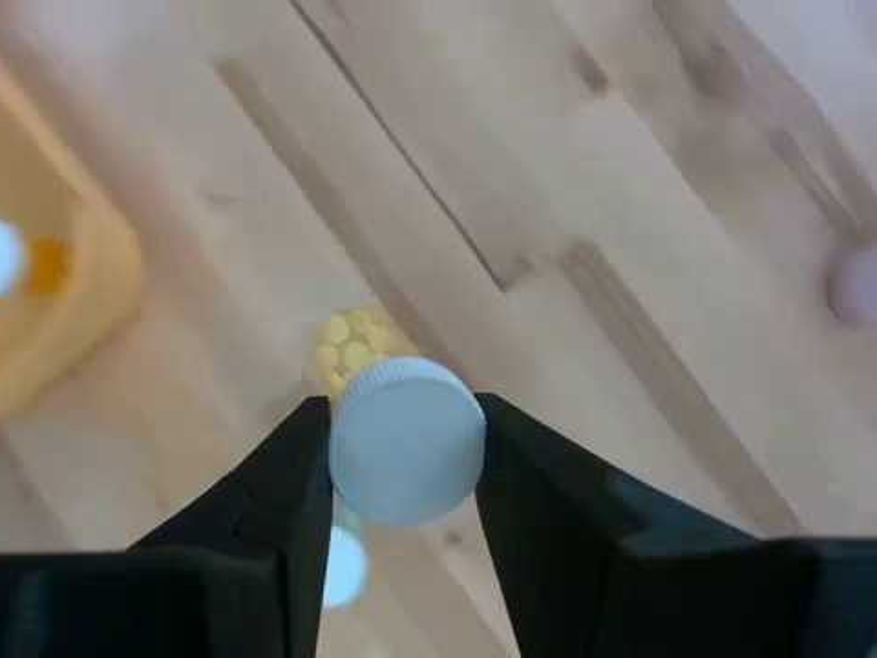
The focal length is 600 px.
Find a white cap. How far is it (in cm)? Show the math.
Position in the image: (406, 448)
Opposite edges: (401, 523), (413, 357)
Span in pixels = √((413 − 401)² + (523 − 357)²) = 166 px
True span ≈ 2.8 cm
Depth = focal length × true span / span in pixels = 600 × 2.8 / 166 = 10.1 cm
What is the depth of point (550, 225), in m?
0.250
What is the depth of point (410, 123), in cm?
25.5
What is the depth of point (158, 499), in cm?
27.0
